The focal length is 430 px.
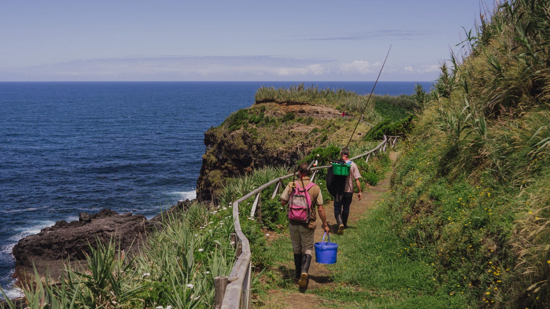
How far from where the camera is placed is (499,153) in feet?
24.0

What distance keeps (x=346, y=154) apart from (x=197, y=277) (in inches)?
227

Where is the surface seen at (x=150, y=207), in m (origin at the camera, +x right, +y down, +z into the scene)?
(-9.45, 3.98, 31.58)

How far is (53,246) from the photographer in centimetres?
2208

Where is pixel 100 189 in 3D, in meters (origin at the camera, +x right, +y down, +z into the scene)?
(-15.11, 3.05, 35.67)

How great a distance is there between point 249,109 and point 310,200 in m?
28.7

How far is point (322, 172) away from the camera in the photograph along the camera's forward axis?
16.6 metres

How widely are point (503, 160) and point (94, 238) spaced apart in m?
20.3

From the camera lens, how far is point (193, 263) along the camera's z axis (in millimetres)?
5593

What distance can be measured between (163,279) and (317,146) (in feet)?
69.4

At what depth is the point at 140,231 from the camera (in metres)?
19.3

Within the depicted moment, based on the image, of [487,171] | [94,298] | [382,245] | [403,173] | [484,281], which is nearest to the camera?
[94,298]

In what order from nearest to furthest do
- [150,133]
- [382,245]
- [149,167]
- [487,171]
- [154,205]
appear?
[487,171]
[382,245]
[154,205]
[149,167]
[150,133]

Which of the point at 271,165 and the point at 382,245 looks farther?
the point at 271,165

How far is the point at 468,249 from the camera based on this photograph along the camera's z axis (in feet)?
20.9

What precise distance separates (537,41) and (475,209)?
377 centimetres

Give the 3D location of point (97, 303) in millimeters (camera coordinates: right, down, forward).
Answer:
(-2047, 1719, 4798)

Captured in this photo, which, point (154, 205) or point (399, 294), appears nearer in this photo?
point (399, 294)

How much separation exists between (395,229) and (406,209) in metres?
0.51

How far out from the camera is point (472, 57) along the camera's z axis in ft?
43.2

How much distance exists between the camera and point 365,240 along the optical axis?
9430 mm

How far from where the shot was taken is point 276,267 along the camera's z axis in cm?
793

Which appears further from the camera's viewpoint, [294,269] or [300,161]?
[300,161]
